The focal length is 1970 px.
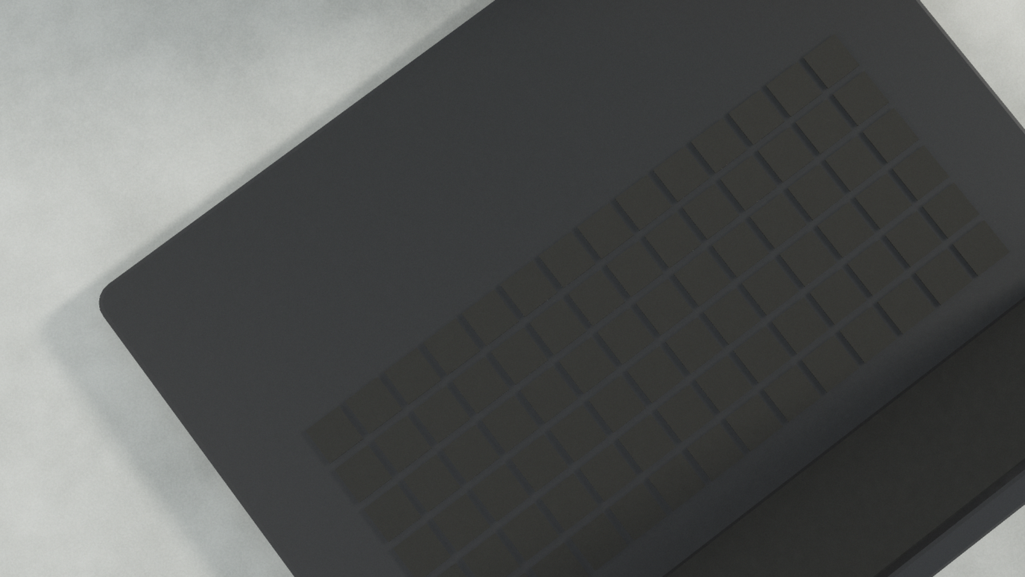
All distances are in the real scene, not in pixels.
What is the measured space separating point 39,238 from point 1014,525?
40.4 cm

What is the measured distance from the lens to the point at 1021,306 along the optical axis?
2.494 ft

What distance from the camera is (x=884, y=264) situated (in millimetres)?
776

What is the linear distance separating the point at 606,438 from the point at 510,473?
4.0 centimetres

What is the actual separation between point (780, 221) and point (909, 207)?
52mm

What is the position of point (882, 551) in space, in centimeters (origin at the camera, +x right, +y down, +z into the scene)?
(11.0, 7.8, 58.4)

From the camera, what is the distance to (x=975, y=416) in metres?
0.654

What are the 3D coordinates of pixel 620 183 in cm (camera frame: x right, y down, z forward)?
(4.3, -4.2, 78.2)

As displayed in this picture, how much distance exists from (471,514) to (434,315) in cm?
7.9

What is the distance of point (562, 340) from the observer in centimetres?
77.2

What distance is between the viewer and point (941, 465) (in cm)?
62.8

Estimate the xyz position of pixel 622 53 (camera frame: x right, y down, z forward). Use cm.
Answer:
(4.4, -9.4, 79.0)

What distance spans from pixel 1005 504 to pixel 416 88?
0.321 meters

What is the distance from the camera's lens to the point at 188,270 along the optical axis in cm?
77.7

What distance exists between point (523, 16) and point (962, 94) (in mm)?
178

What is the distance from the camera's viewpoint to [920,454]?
0.658 metres

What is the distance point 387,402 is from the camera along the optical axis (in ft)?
2.521

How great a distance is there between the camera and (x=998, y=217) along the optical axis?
0.780 meters
